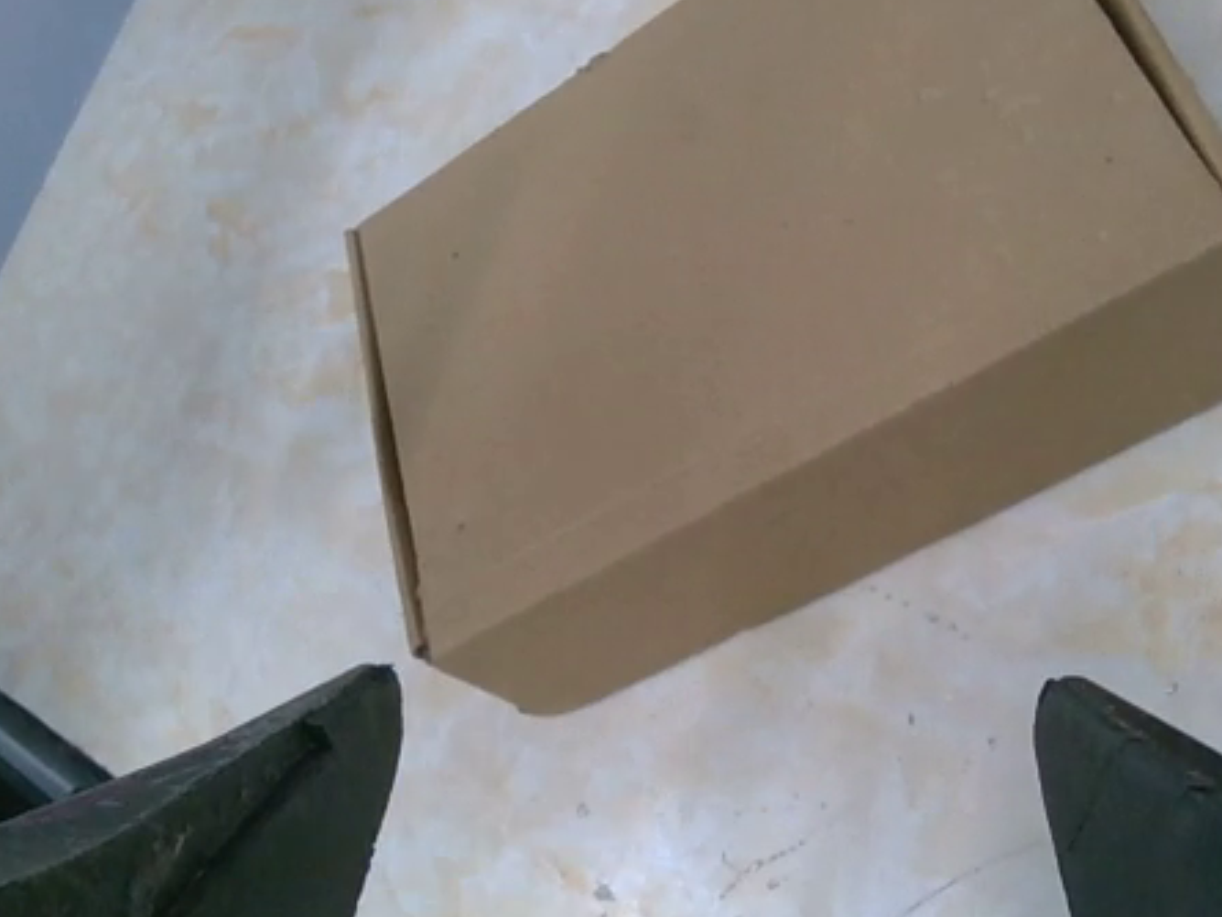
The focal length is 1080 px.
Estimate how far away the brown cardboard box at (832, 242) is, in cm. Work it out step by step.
Physical span ≈ 26.0 cm
Opposite edges: (382, 463), (1179, 72)
Span in the image = √((1179 - 382)² + (463 - 72)²) = 888 px
Depth = focal length · physical span / span in the image = 1080 · 26.0 / 888 = 31.6 cm
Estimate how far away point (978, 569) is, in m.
0.319
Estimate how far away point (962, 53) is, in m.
0.297
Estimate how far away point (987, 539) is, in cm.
32.1
